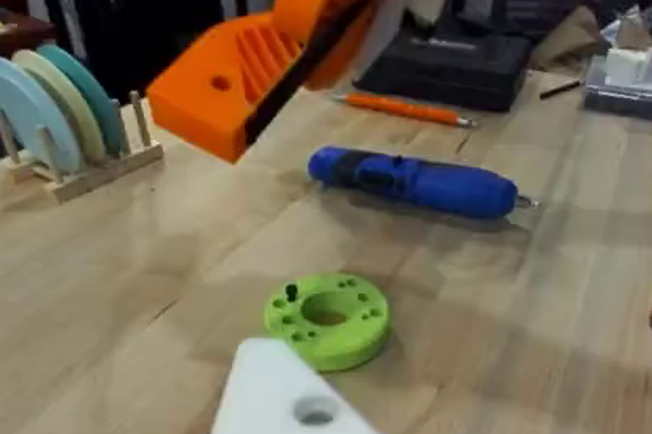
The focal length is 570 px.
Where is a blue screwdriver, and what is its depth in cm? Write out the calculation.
Position in the image: (461, 190)
Opposite edges: (312, 158), (534, 205)
Span in the image = sqrt((534 - 312)^2 + (205 - 158)^2) = 227 px
Physical span ≈ 22.8 cm
Depth = focal length * physical span / span in the image = 570 * 22.8 / 227 = 57.3 cm
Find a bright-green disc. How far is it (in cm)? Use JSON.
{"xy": [327, 310], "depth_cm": 42.5}
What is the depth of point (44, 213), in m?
0.527
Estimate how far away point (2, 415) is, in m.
0.345
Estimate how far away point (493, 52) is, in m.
0.809
